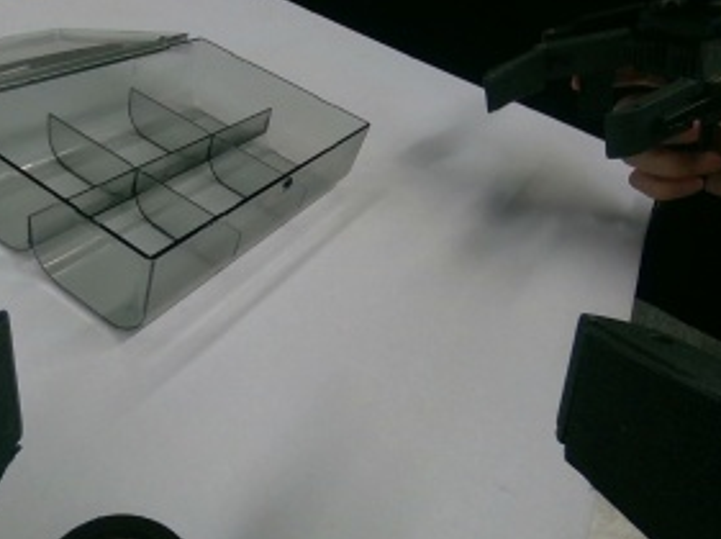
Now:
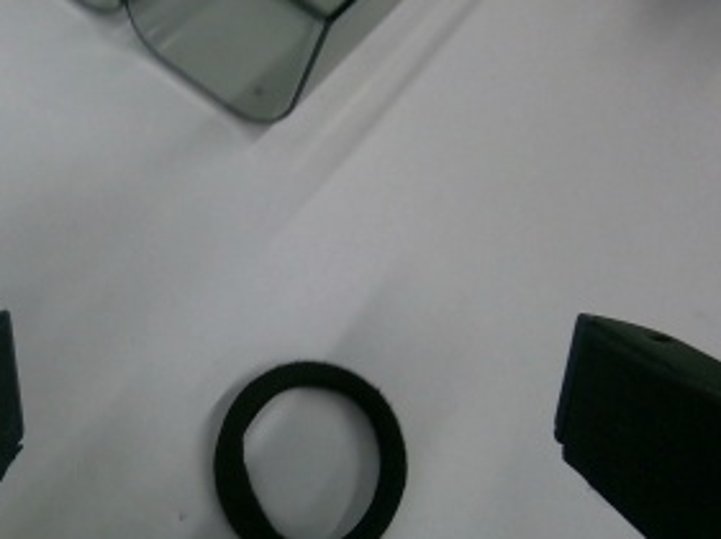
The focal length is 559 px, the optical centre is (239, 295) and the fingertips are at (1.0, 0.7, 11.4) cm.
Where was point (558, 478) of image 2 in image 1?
out of view
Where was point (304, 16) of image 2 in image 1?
[139, 257]
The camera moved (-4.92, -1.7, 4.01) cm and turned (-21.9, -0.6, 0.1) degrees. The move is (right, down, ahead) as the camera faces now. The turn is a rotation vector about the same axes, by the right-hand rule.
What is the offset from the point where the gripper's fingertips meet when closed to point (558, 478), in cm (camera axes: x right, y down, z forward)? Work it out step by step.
In image 1: out of view, so can't triangulate
Estimated depth: about 14.9 cm
Right of the camera = (x - centre x) * depth / focal length = (558 - 239) * 14.9 / 559 = 8.5 cm
Down from the camera = (y - centre y) * depth / focal length = (478 - 295) * 14.9 / 559 = 4.9 cm
Offset = (right, down, depth) - fingertips = (8.5, 4.9, 14.9) - (1.0, 0.7, 11.4) = (7.5, 4.2, 3.5) cm
Between the fingers? no
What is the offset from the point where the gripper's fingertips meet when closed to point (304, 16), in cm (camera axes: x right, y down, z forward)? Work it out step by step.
In image 1: (139, 257)
Lens distortion: small
Corrected for the turn = (139, 257) rotated by (21.9, 0.6, -0.1) degrees = (134, 25)
Parallax in x = 134 - 304 = -170 px
Pixels from centre = 134 - 239 = -105 px
Depth = (focal length * move right - pixels from centre * move ahead) / parallax = (559 * (-4.92) - (-105) * 4.01) / (-170) = (-2750.28 - (-421.05)) / (-170) = -2329.23 / (-170) = 13.7 cm
Right of the camera = (x - centre x) * depth / focal length = (304 - 239) * 13.7 / 559 = 1.6 cm
Down from the camera = (y - centre y) * depth / focal length = (16 - 295) * 13.7 / 559 = -6.8 cm
Offset = (right, down, depth) - fingertips = (1.6, -6.8, 13.7) - (1.0, 0.7, 11.4) = (0.6, -7.5, 2.3) cm
Between the fingers? no
